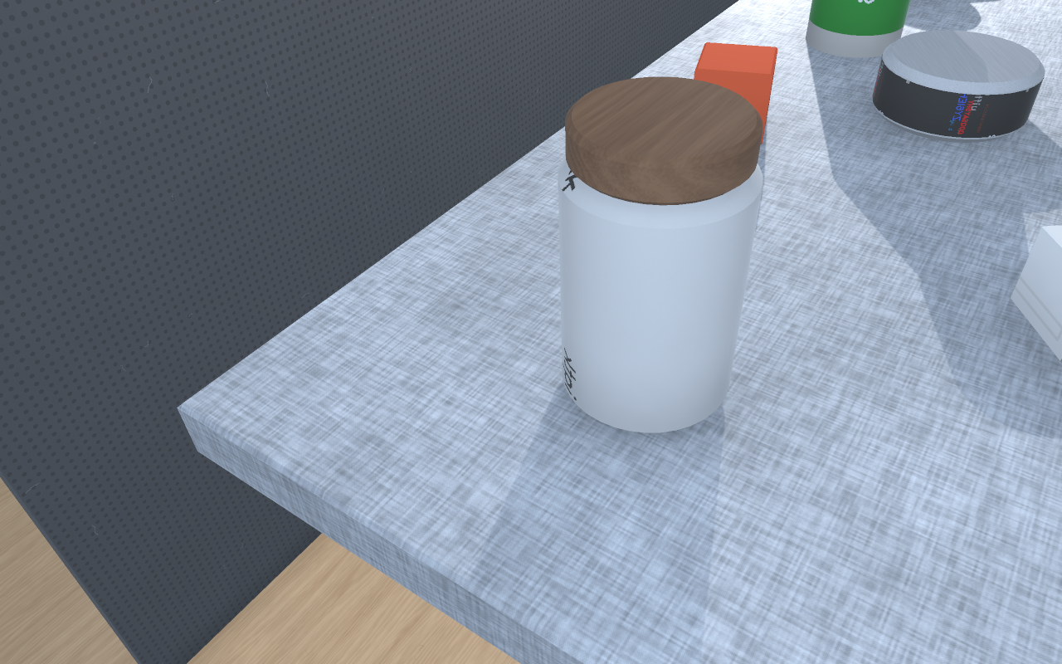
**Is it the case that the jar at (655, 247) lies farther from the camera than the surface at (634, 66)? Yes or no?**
No.

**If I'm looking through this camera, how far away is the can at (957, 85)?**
Approx. 429 mm.

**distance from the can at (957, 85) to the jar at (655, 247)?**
Approx. 294 mm.

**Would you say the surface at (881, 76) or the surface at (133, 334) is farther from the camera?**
The surface at (133, 334).

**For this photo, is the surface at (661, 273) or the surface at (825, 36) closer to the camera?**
The surface at (661, 273).

